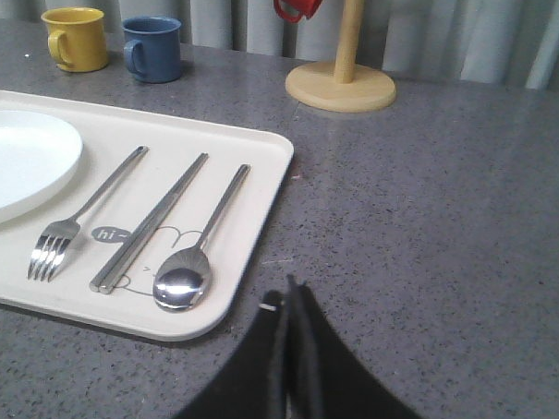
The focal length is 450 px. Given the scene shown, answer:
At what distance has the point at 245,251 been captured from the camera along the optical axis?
349 mm

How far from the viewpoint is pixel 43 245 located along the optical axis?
1.072 feet

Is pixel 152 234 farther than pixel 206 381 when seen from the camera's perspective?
Yes

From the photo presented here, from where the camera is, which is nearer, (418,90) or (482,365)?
(482,365)

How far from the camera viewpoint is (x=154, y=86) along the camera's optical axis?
1.956 ft

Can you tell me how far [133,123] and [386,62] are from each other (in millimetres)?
393

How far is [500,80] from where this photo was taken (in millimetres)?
666

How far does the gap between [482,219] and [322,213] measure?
0.463 feet

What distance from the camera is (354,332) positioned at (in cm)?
29.7

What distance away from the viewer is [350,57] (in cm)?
60.5

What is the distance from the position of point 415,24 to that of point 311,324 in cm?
65.5

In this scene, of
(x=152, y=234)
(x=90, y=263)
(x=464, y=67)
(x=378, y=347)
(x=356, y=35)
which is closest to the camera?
(x=378, y=347)

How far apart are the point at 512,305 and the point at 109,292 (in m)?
0.279

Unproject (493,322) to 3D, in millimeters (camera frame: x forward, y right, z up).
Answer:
(310, 144, -76)

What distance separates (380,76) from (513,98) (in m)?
0.182

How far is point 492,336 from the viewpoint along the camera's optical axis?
0.986ft

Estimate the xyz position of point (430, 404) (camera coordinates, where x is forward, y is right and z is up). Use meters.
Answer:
(0.261, 0.085, -0.110)

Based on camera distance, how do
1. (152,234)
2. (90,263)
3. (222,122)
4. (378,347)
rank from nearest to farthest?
(378,347), (90,263), (152,234), (222,122)

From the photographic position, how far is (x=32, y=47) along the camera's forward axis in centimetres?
68.5

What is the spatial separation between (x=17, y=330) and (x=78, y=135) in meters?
0.206

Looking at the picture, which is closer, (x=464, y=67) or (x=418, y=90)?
(x=418, y=90)

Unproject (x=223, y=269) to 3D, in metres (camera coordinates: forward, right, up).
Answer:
(0.335, -0.041, -0.044)

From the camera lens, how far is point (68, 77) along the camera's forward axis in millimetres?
603
